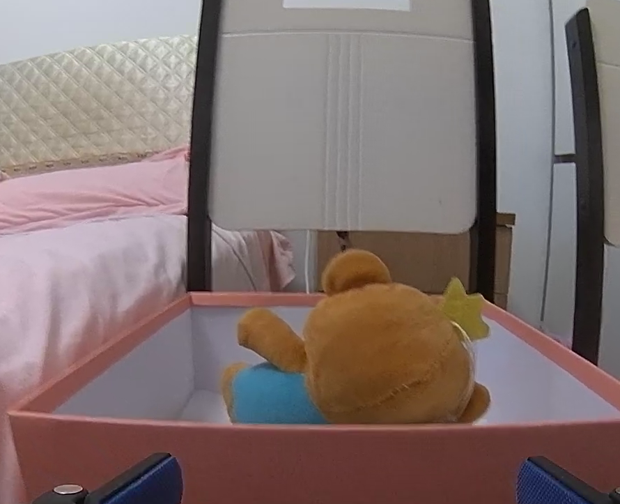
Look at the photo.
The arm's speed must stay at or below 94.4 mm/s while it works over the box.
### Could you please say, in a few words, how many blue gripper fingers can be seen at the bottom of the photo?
Two gripper fingers

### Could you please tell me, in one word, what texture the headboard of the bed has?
Quilted

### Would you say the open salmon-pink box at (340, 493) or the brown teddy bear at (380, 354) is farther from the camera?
brown teddy bear

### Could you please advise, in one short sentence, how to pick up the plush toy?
Please grip its soft body gently and lift it clear of the box's sides.

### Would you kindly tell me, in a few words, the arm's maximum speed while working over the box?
94.4 mm/s

